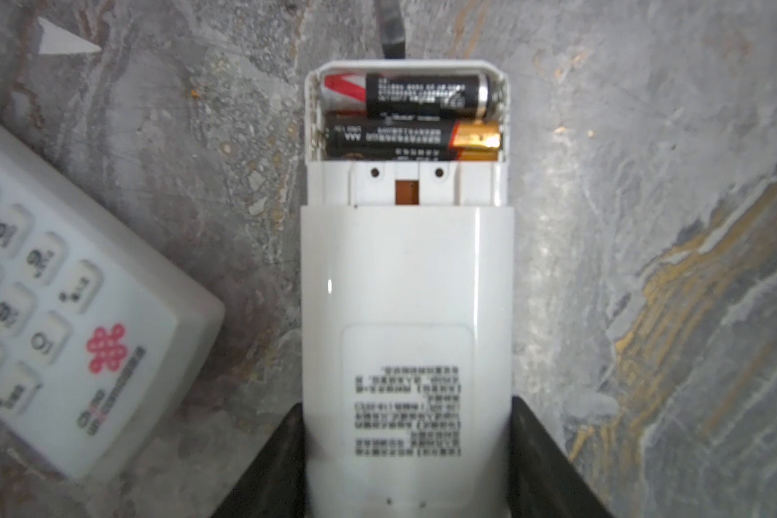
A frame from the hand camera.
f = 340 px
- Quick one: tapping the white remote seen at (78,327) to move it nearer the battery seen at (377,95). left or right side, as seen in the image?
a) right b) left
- b) left
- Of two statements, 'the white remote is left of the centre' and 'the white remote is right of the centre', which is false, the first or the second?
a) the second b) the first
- a) the second
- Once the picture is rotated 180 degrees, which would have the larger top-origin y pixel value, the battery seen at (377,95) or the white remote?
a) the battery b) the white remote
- a) the battery
